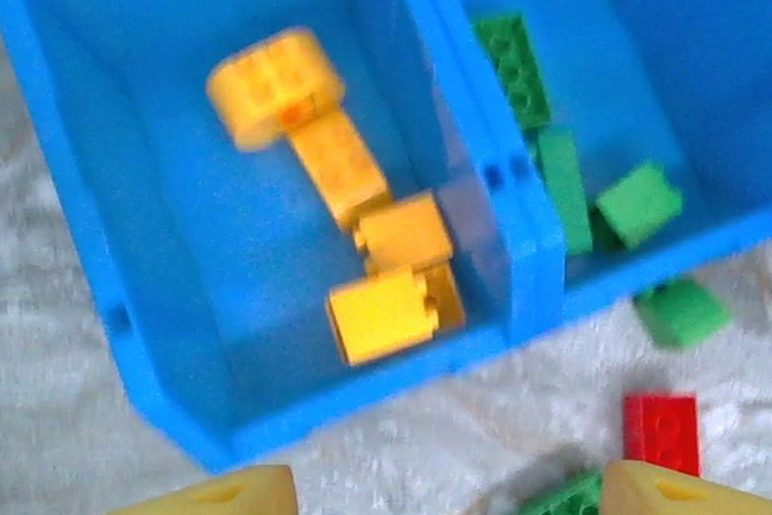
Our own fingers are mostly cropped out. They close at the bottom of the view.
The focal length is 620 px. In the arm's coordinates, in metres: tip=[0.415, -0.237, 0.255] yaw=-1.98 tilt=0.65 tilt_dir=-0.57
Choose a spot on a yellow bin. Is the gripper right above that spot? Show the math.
Yellow bin: at (132, 203)
Going straight down, the gripper lands at: (391, 418)
Error right in the image ≈ -0.113 m
Error up in the image ≈ 0.093 m
Image right, in the arm's axes = (cos(yaw), sin(yaw)) = (cos(-1.98), sin(-1.98)) = (-0.398, -0.917)
Image up, in the arm's axes = (-sin(yaw), cos(yaw)) = (0.917, -0.398)
Move = error right * image right + error up * image up = -0.113 * (-0.398, -0.917) + 0.093 * (0.917, -0.398) = (0.130, 0.067) m
New position = tip + move = (0.415, -0.237) + (0.130, 0.067) = (0.545, -0.170) m
Distance to move = sqrt(0.130^2 + 0.067^2) = 0.146 m
Lined up (within 0.02 m)? 0.146 >= 0.02, so no
